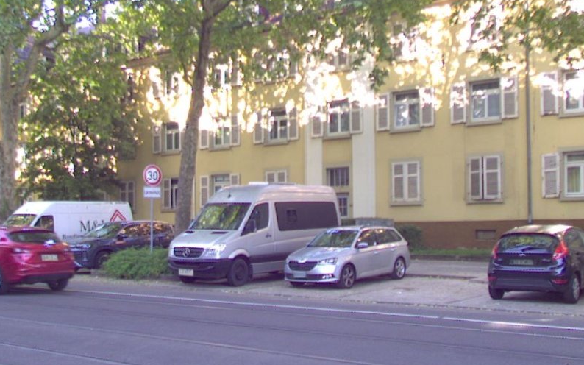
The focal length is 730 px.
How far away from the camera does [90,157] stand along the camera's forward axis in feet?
125

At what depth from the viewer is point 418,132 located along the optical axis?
30.2 meters

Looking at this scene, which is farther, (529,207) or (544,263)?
(529,207)

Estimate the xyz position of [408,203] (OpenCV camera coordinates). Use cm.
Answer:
(474, 84, 3030)

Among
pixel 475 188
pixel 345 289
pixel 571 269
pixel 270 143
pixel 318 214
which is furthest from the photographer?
pixel 270 143

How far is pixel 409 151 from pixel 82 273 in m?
18.2

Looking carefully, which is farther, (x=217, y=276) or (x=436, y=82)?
(x=436, y=82)

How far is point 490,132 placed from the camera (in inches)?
1123

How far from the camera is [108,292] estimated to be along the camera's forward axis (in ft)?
55.0

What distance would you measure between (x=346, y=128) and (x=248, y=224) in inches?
592

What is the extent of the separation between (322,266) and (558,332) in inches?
316

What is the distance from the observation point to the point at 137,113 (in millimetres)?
40174

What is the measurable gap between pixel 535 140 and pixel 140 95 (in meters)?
21.5

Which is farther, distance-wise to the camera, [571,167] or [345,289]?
[571,167]

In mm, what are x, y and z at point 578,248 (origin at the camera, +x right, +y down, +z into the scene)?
(5559, 1251, 14532)

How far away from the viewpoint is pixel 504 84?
2821 cm

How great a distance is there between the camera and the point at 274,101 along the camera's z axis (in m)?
34.7

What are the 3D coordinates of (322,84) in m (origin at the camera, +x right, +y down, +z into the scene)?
(1.32, -4.21, 32.98)

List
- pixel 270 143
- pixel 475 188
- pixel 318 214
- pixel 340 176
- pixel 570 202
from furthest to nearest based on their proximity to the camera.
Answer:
pixel 270 143 > pixel 340 176 > pixel 475 188 > pixel 570 202 > pixel 318 214

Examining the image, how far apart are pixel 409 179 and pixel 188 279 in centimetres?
1379

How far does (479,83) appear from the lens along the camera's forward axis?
29046mm

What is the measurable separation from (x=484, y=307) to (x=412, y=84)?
1771 cm

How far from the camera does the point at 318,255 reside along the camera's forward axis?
17622 millimetres
